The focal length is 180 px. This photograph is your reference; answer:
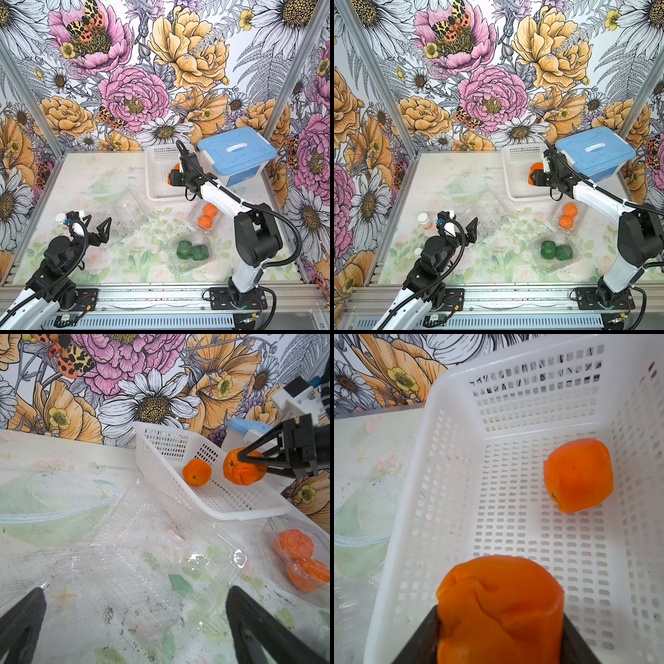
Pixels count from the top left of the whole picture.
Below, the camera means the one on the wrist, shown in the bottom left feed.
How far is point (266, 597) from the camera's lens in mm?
345

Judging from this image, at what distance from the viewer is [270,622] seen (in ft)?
0.252

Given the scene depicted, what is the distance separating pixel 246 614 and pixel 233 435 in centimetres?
55.2

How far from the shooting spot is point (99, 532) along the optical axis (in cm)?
29.8

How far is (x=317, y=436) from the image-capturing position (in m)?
0.302

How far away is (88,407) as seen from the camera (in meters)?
0.497

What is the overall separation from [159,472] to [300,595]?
341 mm

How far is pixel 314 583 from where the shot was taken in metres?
0.387

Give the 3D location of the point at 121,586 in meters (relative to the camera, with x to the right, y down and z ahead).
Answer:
(-0.061, 0.112, 0.250)

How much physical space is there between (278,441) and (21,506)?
434 mm

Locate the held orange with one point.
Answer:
[243, 471]

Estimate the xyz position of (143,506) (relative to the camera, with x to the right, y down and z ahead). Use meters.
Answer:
(-0.048, 0.016, 0.390)

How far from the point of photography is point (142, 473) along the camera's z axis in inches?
19.30

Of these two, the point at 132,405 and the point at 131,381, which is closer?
the point at 131,381

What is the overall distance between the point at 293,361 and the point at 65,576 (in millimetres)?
897

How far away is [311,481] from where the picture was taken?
77.4 centimetres

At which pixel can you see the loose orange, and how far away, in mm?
(197, 472), 519 mm

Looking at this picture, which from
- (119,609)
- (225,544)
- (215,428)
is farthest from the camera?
(215,428)

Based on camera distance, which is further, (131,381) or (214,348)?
(214,348)
